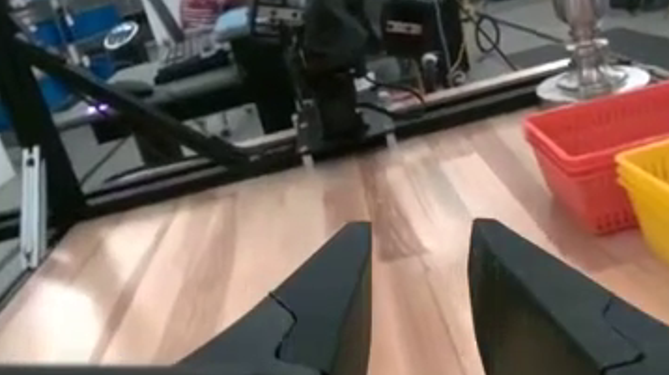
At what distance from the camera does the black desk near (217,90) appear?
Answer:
1250 millimetres
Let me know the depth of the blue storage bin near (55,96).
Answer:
851 millimetres
